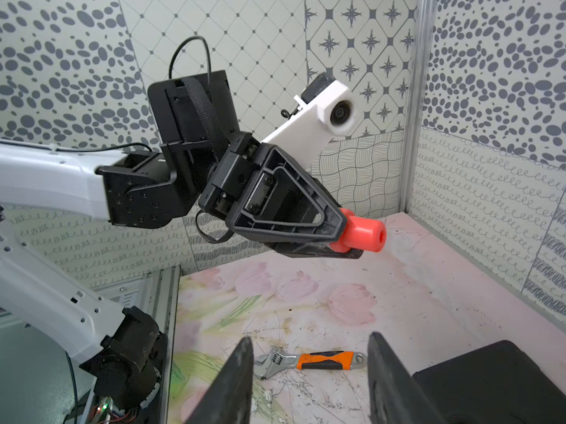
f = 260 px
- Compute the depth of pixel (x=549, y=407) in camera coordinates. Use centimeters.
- 31.4 cm
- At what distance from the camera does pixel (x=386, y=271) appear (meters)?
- 0.634 m
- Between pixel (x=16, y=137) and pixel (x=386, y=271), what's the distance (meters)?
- 0.809 m
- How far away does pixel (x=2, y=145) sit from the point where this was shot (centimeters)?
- 27.5 cm
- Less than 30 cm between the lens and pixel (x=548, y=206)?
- No
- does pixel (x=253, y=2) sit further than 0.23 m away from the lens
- Yes
